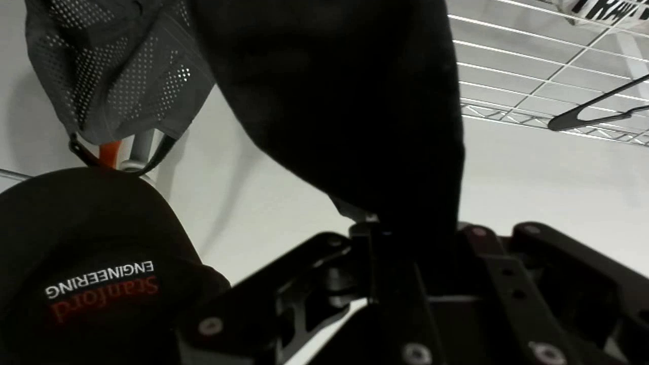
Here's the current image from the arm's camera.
Estimate the extra distance from the camera to pixel (44,234) compared with pixel (294,167).

103 millimetres

Pixel (451,72) or pixel (228,213), farther from camera?

Pixel (228,213)

Give me the range from the camera to pixel (572,183).

832 millimetres

